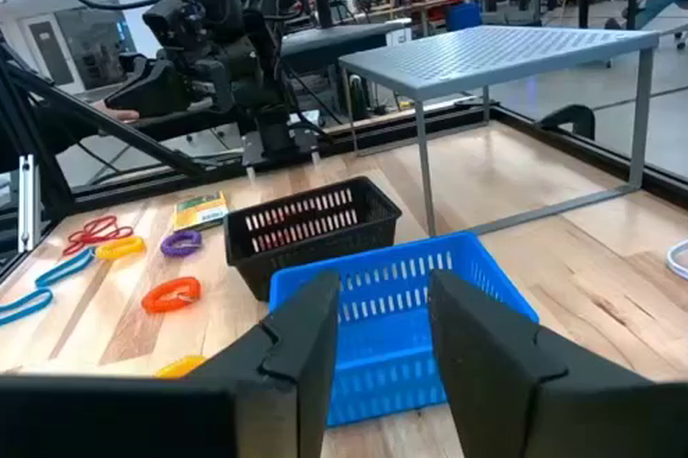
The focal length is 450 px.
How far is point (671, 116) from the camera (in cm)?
280.4
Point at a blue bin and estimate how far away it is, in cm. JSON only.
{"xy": [387, 382], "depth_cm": 25.1}
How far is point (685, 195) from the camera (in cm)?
41.2
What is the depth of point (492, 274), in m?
0.297
